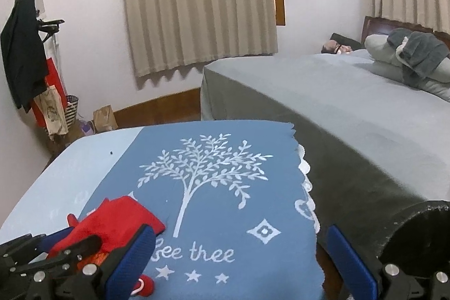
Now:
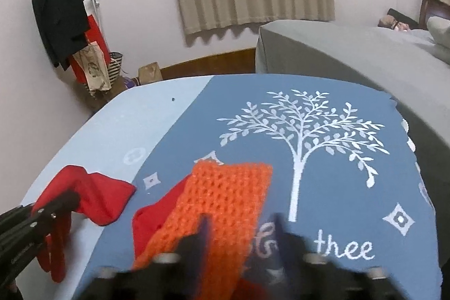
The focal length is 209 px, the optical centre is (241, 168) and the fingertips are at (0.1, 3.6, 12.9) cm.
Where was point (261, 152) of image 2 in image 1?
[164, 190]
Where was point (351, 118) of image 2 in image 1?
[243, 154]
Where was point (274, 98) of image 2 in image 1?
[183, 145]
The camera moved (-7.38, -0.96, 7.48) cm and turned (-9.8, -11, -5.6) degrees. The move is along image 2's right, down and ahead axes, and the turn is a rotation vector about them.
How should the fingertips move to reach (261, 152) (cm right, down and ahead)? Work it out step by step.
In image 1: (164, 190)
Lens distortion: too large to triangulate
Estimated depth: about 21.2 cm
Right of the camera = (x - centre x) * depth / focal length = (261 - 241) * 21.2 / 209 = 2.0 cm
Down from the camera = (y - centre y) * depth / focal length = (152 - 168) * 21.2 / 209 = -1.6 cm
Offset = (right, down, depth) - fingertips = (2.0, -1.6, 21.2) - (0.1, 3.6, 12.9) = (1.9, -5.2, 8.3) cm
Between the fingers? no
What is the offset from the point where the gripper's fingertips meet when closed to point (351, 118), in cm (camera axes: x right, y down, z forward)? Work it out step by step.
In image 1: (243, 154)
Lens distortion: too large to triangulate
Estimated depth: about 23.9 cm
Right of the camera: about 14.2 cm
Down from the camera: about -6.5 cm
Offset = (right, down, depth) - fingertips = (14.2, -6.5, 23.9) - (0.1, 3.6, 12.9) = (14.1, -10.1, 11.0) cm
Between the fingers? no
